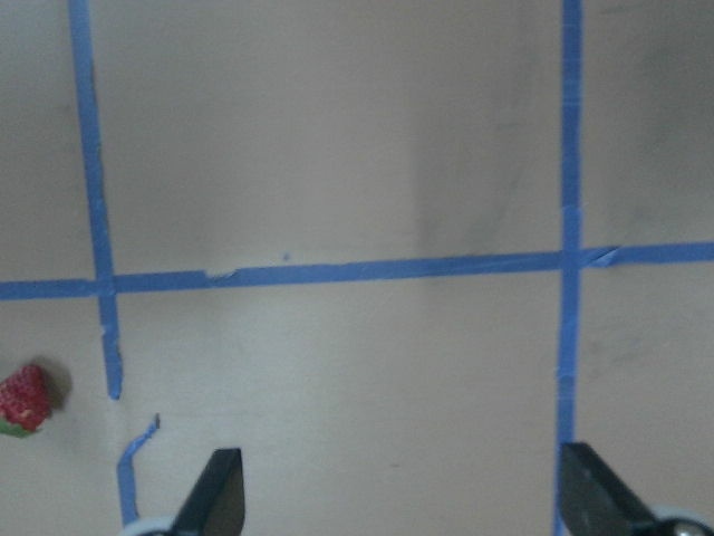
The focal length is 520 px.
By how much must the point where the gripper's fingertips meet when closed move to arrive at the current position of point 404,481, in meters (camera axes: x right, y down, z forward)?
(0.013, 0.059, 0.125)

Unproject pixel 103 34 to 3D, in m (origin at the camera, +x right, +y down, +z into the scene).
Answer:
(-0.127, -0.117, 0.256)

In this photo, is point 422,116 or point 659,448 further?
point 659,448

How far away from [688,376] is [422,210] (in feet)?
0.547

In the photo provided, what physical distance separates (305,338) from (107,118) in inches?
5.93

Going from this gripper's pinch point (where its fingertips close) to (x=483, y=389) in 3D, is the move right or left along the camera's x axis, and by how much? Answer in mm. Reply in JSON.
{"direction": "right", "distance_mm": 55}

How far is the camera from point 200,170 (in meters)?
0.264

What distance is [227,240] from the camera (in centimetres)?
26.9

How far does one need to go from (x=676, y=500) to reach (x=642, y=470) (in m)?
0.027

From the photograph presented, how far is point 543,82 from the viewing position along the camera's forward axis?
0.253 m

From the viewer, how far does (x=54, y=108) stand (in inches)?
10.30

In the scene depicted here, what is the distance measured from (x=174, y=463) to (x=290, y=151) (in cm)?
18.3

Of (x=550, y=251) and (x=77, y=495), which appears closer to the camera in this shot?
(x=550, y=251)

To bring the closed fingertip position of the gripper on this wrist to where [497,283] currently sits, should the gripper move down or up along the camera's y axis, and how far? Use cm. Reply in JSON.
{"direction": "up", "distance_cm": 5.1}

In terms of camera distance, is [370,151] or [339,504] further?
[339,504]

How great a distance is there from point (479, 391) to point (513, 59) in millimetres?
170

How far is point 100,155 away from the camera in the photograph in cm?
26.4

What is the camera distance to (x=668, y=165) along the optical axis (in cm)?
25.7

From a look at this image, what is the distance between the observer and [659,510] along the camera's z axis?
0.284 metres

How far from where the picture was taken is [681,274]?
0.265 m

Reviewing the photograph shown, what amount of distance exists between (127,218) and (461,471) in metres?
0.224

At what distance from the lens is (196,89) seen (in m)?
0.258

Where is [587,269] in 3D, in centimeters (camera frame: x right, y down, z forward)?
(11.7, 0.0, 26.6)

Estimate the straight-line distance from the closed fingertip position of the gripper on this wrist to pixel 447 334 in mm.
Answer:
120

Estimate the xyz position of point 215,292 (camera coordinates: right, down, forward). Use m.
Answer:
(-0.075, 0.012, 0.273)
